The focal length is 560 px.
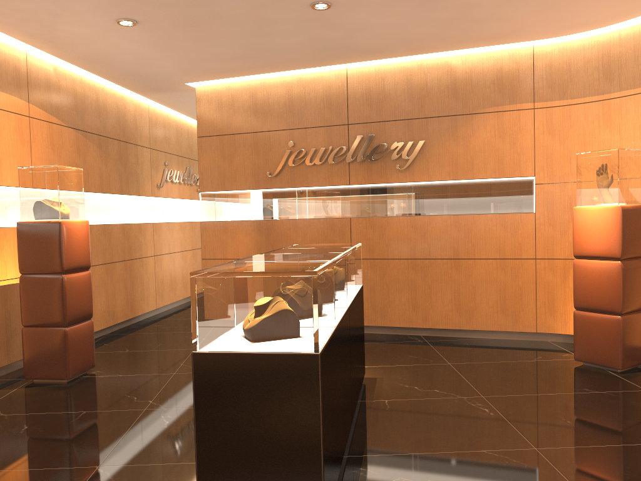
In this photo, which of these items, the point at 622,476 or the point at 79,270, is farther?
the point at 79,270

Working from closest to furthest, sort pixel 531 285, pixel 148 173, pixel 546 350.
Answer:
pixel 546 350, pixel 531 285, pixel 148 173

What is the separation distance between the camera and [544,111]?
610cm

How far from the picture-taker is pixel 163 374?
17.4 feet

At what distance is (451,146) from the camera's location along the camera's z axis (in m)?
6.45

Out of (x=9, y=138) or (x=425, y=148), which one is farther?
(x=425, y=148)

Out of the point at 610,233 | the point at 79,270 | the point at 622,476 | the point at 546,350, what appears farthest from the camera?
the point at 546,350

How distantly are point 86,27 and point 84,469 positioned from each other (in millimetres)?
3972

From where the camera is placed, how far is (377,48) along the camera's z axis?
20.1ft

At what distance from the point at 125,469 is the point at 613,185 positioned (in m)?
4.49

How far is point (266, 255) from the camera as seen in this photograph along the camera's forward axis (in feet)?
12.0

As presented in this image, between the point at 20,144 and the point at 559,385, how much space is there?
5.62 meters

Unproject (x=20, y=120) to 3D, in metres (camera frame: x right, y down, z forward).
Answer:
(-3.07, -1.23, 5.70)

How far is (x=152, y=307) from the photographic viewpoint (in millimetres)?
8542

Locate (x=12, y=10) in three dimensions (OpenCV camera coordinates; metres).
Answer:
(-2.65, -1.98, 4.77)

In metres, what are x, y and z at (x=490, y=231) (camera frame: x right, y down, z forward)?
(1.95, -0.10, 6.35)

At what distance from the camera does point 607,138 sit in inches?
226

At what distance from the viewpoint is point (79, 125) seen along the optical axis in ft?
22.0

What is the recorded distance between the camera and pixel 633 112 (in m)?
5.53

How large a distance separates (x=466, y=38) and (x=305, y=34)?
1.71 meters

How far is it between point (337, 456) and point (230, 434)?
69 centimetres

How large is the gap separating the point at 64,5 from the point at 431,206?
4.26 meters
